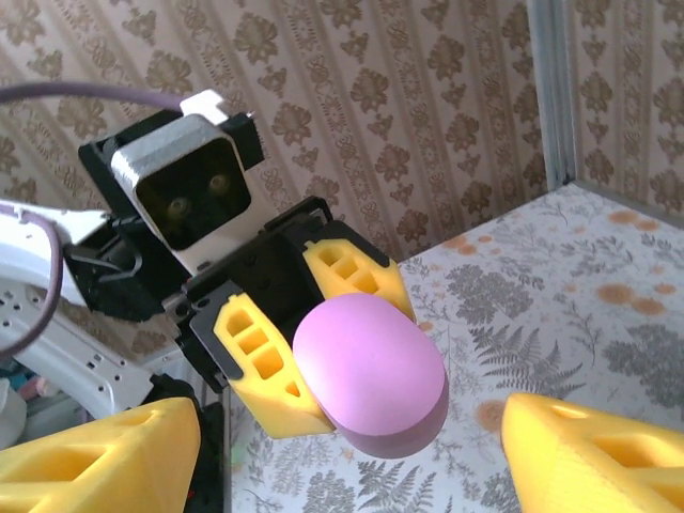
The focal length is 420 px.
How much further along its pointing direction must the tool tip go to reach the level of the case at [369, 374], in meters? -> 0.03 m along the approach axis.
